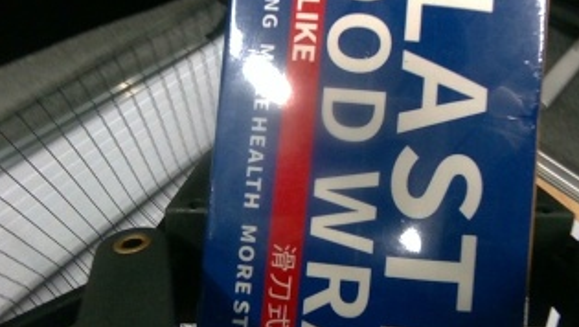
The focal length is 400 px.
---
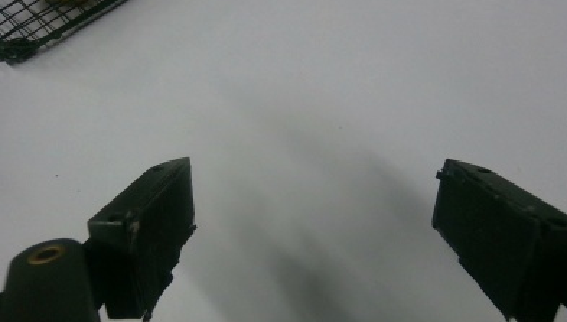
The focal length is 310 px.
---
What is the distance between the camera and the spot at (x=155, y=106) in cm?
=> 19.2 centimeters
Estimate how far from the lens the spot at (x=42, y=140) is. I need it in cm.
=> 18.2 centimeters
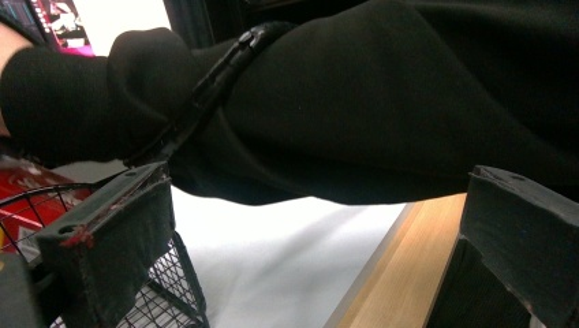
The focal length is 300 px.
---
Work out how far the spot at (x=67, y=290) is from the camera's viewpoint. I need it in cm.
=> 5.5 centimeters
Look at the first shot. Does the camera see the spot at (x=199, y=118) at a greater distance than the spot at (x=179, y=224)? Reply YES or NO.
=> YES
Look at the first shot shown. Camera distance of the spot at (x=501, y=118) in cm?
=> 5.7 centimeters
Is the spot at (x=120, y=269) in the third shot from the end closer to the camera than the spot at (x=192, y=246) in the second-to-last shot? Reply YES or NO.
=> YES
